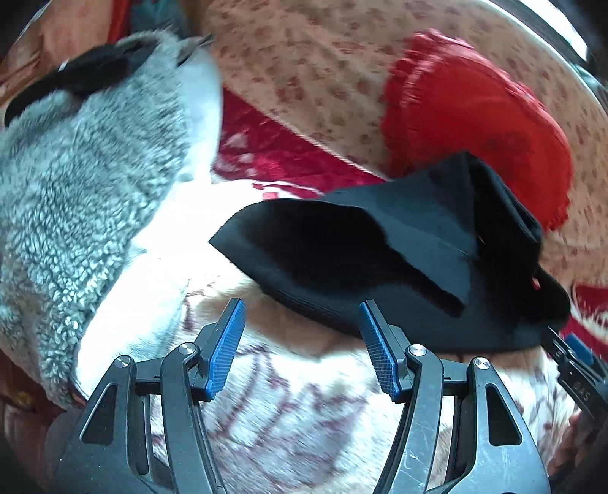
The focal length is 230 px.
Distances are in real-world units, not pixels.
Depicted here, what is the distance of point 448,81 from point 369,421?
0.404m

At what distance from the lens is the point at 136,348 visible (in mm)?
121

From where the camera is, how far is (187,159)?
0.213m

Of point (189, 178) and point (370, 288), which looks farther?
point (189, 178)

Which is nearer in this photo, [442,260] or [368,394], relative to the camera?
[368,394]

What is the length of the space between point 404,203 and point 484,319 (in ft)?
0.465

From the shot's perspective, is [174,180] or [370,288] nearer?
[370,288]

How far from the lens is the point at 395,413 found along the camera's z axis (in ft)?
0.410

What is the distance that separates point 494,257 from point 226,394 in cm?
29.2

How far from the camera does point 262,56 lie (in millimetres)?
381

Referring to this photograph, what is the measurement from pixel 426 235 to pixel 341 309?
0.107 meters

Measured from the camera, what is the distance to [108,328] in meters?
0.121

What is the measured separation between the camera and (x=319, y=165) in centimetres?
29.9

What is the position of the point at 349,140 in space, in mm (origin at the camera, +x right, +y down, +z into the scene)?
(90, -203, 397)

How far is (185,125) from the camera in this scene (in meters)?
0.204

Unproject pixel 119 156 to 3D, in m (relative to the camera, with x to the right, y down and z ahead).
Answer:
(-0.166, -0.085, 0.154)

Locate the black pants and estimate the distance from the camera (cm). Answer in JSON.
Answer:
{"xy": [380, 258], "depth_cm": 16.5}

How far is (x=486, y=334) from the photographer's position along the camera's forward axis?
0.154m
